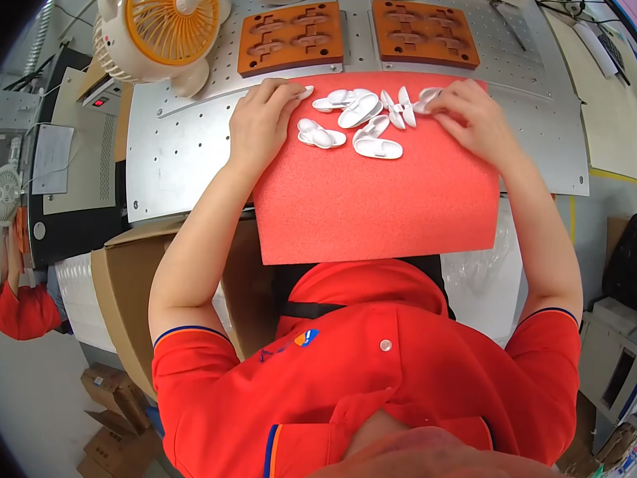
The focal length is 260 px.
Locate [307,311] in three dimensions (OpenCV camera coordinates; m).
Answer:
(-0.018, 0.113, 0.390)

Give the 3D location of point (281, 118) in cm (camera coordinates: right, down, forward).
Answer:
(-4.9, -14.8, 28.8)

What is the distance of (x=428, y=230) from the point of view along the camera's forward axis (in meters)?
0.32

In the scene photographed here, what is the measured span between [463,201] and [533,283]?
15.3 cm

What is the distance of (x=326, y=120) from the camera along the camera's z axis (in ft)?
1.00

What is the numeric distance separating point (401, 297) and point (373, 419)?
0.22 m

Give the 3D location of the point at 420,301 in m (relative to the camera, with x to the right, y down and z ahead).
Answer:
(0.155, 0.095, 0.359)

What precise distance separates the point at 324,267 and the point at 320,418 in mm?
295

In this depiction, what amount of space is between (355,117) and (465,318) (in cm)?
58.8

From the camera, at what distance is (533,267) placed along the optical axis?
0.780 feet

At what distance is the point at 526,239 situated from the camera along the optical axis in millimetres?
244

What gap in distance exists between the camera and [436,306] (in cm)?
36.0

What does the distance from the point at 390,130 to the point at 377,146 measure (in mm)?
33

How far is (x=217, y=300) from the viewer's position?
46.6 centimetres

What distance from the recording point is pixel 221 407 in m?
0.17

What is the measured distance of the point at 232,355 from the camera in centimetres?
25.8

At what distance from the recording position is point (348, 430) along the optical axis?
0.15 m
